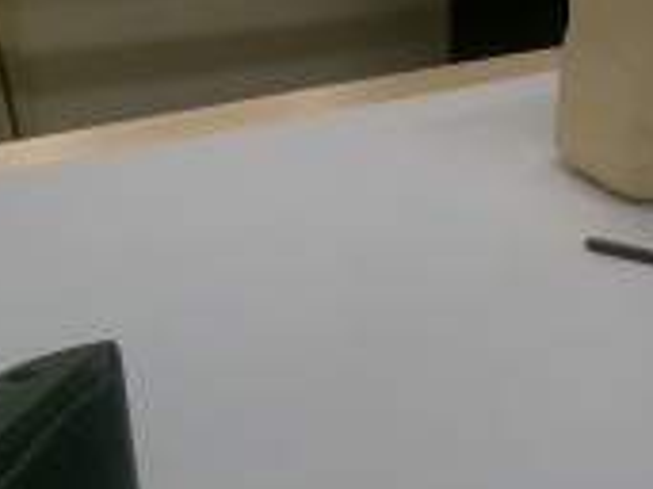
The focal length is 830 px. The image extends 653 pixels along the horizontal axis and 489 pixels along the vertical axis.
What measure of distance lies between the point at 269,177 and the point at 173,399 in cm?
18.2

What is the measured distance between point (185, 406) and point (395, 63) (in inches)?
68.42

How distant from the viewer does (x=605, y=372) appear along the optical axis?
28.6 cm

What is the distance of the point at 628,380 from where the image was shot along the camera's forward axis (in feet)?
0.922

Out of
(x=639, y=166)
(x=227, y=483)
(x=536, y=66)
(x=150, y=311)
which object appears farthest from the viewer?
(x=536, y=66)

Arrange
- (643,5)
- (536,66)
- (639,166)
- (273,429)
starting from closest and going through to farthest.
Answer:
(273,429)
(643,5)
(639,166)
(536,66)

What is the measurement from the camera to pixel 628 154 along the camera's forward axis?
0.398 meters

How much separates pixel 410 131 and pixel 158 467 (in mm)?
300

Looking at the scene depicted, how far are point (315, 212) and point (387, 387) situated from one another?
5.51 inches

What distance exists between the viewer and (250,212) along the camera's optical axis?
15.93 inches

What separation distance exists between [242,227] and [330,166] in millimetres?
82

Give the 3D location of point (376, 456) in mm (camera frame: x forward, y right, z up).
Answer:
(252, 16, -65)

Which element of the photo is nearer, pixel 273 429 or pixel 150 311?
pixel 273 429

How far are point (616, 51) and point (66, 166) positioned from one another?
0.282 m

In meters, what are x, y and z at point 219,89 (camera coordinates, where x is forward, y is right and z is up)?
(1.723, -0.204, 0.303)

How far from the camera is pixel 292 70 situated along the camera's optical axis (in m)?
1.794

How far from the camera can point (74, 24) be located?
5.011 feet

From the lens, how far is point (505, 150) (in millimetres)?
472

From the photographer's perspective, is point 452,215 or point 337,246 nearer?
point 337,246

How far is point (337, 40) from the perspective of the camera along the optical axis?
182.9 centimetres

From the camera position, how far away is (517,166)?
453mm

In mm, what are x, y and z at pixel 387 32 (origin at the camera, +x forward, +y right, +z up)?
(1891, 142, 469)
